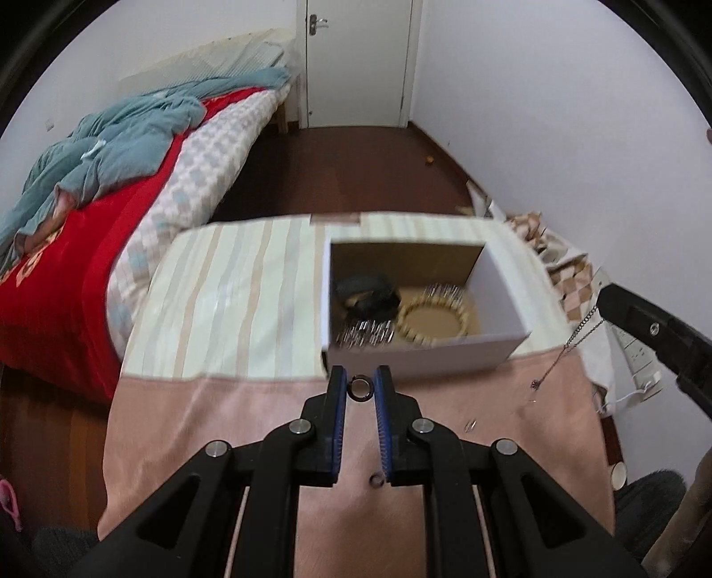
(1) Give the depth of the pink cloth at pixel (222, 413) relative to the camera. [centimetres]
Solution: 21.5 centimetres.
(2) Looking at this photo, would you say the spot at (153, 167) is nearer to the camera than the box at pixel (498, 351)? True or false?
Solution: False.
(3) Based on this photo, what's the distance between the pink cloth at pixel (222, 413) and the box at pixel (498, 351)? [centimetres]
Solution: 25.9 centimetres.
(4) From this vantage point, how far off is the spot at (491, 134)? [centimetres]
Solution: 103.0 centimetres.
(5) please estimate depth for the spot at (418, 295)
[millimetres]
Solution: 311 millimetres.
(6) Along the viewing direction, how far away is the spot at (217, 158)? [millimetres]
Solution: 534 millimetres.
